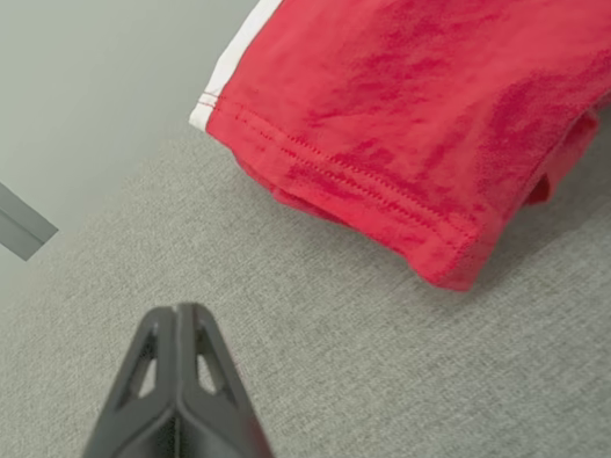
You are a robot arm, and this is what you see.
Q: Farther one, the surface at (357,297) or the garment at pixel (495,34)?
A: surface at (357,297)
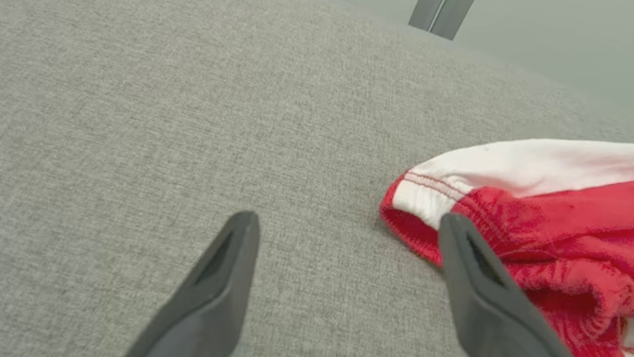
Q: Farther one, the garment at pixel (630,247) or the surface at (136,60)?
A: surface at (136,60)
